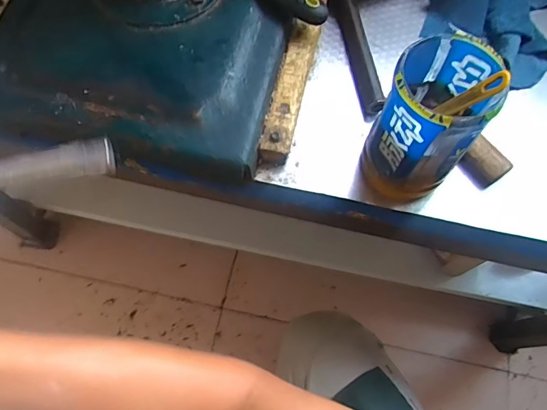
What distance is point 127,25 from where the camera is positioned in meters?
0.44

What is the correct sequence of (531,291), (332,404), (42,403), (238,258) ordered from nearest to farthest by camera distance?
(42,403) < (332,404) < (531,291) < (238,258)

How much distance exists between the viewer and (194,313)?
0.86m

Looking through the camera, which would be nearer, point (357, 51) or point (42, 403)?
point (42, 403)

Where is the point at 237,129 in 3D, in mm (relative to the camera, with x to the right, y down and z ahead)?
(-35, -71, 411)

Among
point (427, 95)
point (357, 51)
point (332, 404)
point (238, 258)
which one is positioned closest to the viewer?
point (332, 404)

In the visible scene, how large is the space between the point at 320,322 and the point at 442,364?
13.45 inches

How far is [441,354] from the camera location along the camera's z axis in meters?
0.86

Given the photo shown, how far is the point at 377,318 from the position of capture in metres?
0.89

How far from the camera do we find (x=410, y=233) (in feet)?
1.45

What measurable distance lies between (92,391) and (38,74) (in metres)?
0.30

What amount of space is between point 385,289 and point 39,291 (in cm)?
70.4

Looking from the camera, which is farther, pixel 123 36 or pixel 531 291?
pixel 531 291

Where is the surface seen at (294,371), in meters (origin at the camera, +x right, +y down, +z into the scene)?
(0.030, 0.236, 0.592)

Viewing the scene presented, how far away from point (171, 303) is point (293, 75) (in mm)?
581

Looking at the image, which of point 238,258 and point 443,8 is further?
point 238,258

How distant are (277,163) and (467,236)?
20.0cm

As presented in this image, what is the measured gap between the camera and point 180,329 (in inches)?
33.26

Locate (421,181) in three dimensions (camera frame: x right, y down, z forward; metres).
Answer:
(0.133, -0.021, 0.387)

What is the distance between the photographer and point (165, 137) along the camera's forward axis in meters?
0.40

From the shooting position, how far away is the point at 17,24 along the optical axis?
1.483 ft

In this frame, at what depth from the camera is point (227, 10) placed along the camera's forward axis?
1.507ft

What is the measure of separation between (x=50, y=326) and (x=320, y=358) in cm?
54.6
